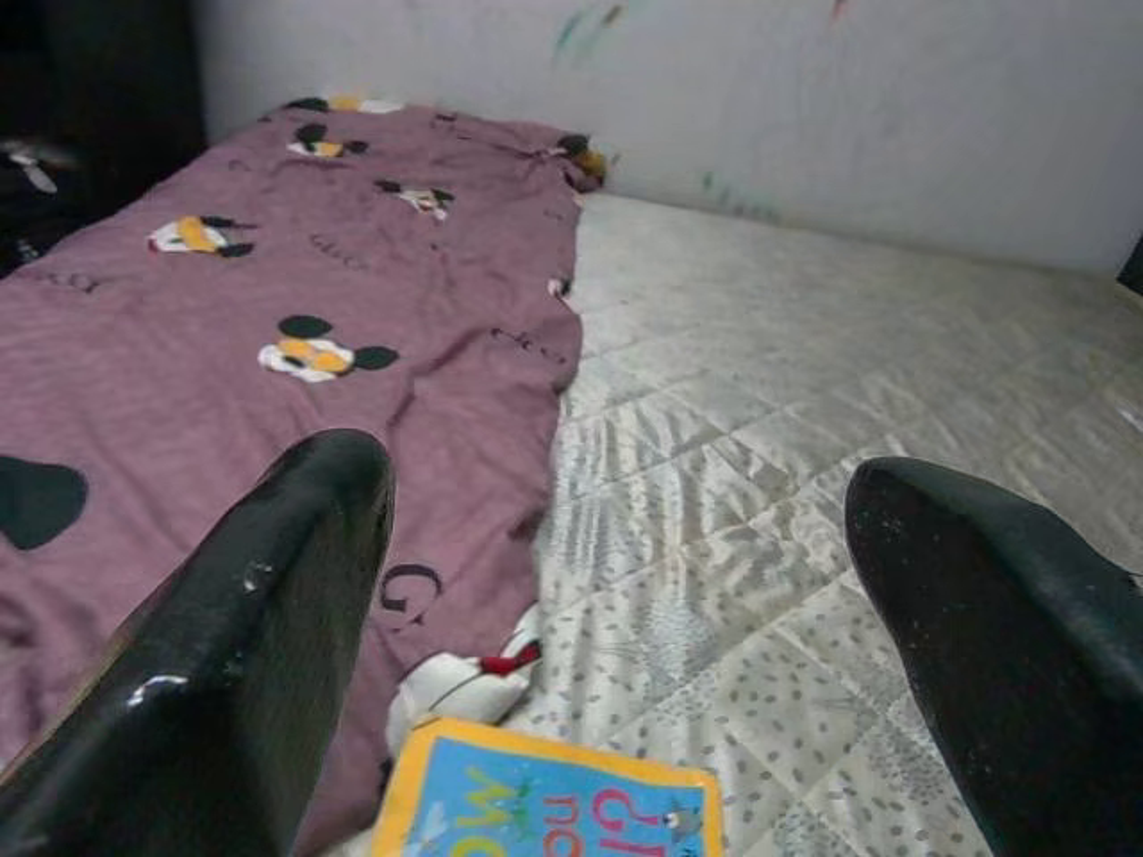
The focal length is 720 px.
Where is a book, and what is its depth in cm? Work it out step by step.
Position in the image: (554, 815)
Edge pixels: (392, 787), (717, 787)
Size in pixels = 717 - 392 = 325 px
Actual size: about 18.9 cm
Distance from the camera = focal length * actual size / size in pixels = 720 * 18.9 / 325 = 41.9 cm
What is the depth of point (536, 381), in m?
0.754
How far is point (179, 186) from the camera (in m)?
1.042
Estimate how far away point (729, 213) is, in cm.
146.0
